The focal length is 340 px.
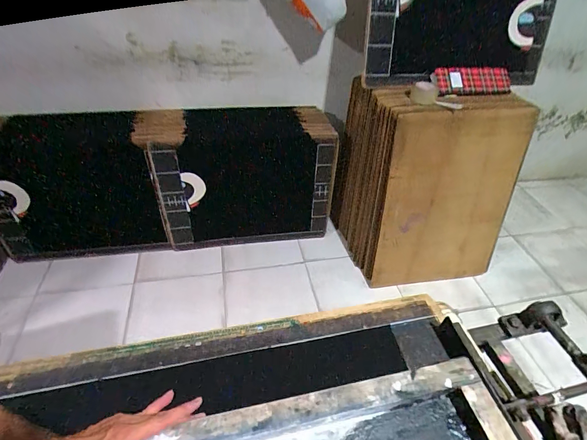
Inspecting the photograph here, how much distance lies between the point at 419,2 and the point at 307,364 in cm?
107.4

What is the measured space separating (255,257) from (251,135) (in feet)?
1.965

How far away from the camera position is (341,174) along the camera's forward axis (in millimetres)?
1693

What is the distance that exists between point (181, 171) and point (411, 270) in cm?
115.9

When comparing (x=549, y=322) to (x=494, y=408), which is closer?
(x=494, y=408)

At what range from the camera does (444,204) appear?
4.790ft

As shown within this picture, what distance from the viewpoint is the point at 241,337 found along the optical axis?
557mm

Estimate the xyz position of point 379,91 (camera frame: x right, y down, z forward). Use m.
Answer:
(0.319, -0.479, 1.248)

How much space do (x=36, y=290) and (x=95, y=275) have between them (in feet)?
0.774

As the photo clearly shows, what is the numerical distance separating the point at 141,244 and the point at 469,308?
160.0 cm

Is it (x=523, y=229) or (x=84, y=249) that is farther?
(x=523, y=229)

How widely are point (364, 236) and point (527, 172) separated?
151.0cm

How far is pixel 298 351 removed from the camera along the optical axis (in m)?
0.548

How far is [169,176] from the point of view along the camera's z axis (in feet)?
4.852

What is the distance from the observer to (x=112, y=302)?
1507 mm

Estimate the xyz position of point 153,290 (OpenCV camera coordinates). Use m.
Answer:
(-0.650, 0.329, 1.553)

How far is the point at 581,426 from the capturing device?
0.474 m

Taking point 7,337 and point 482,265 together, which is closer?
point 7,337

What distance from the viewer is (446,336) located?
1.854ft

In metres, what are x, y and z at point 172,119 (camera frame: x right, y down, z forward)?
(-0.507, -0.422, 1.405)

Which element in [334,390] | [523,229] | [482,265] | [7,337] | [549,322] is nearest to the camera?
[334,390]

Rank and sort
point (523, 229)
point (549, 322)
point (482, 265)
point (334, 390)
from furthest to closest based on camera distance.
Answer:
point (523, 229)
point (482, 265)
point (549, 322)
point (334, 390)

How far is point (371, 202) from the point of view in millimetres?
1618
